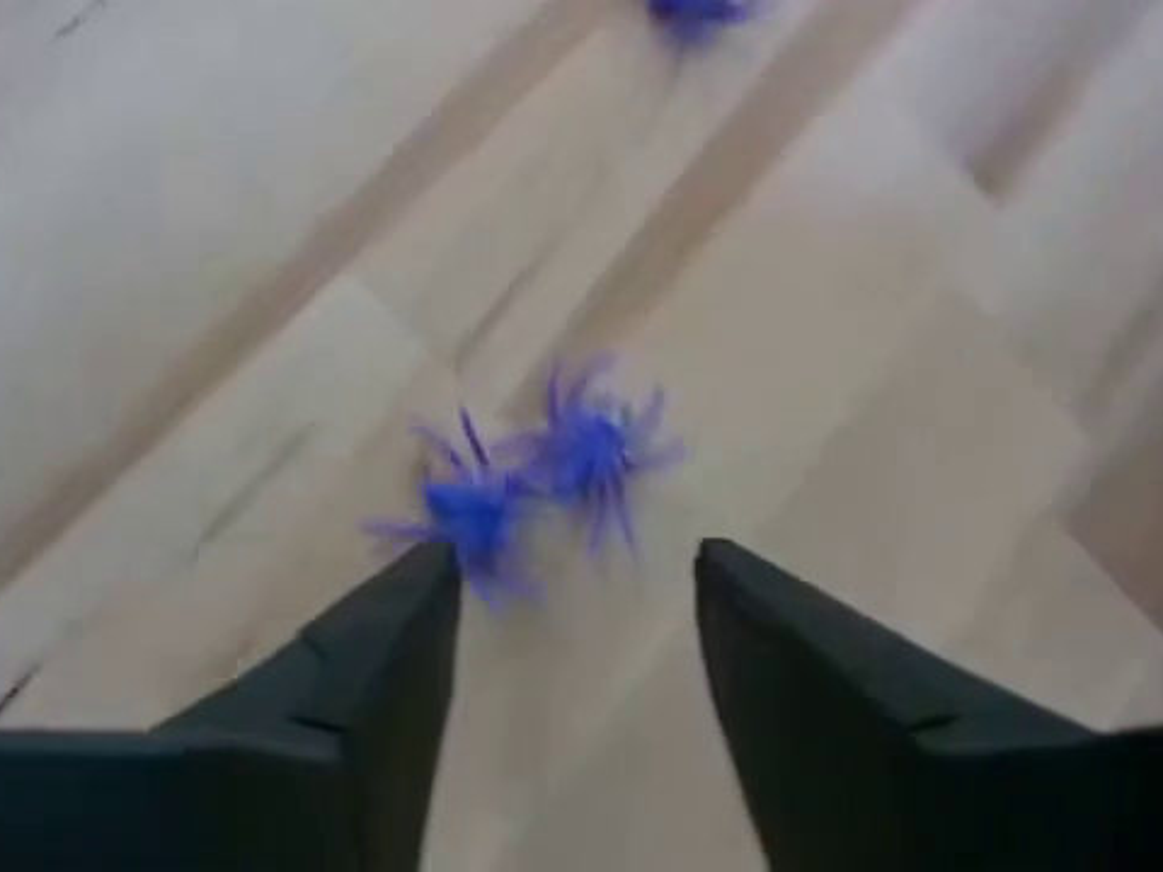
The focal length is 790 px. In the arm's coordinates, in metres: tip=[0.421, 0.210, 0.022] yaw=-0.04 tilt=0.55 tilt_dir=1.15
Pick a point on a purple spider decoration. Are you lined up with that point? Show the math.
Purple spider decoration: at (478, 497)
Spot straight below the gripper: (537, 577)
Offset right in the picture ≈ -0.011 m
Offset up in the picture ≈ 0.014 m
Picture right, in the arm's axes = (cos(yaw), sin(yaw)) = (cos(-0.04), sin(-0.04)) = (0.999, -0.040)
Picture up, in the arm's axes = (-sin(yaw), cos(yaw)) = (0.040, 0.999)
Move = offset right * picture right + offset up * picture up = -0.011 * (0.999, -0.040) + 0.014 * (0.040, 0.999) = (-0.010, 0.014) m
Goal = tip + move = (0.421, 0.210) + (-0.010, 0.014) = (0.411, 0.224) m
Distance to move = sqrt((-0.010)^2 + 0.014^2) = 0.017 m
Lined up (within 0.02 m)? 0.017 < 0.02, so yes
